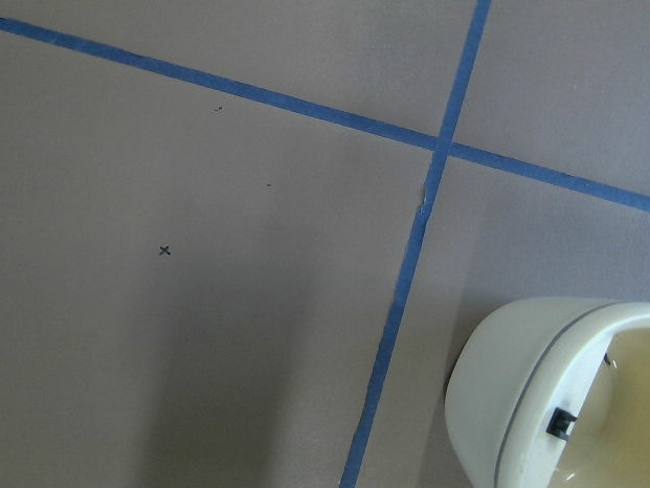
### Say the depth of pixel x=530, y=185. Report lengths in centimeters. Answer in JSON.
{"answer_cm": 34.1}

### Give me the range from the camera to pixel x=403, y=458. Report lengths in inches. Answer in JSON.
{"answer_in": 13.1}

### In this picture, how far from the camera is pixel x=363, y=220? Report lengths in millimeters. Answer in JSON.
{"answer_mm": 340}

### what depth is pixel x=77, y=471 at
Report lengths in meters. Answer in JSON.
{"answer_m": 0.334}

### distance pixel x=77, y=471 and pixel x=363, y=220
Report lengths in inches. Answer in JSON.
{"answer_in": 10.3}

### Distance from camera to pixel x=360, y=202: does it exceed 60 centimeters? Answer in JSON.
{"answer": false}

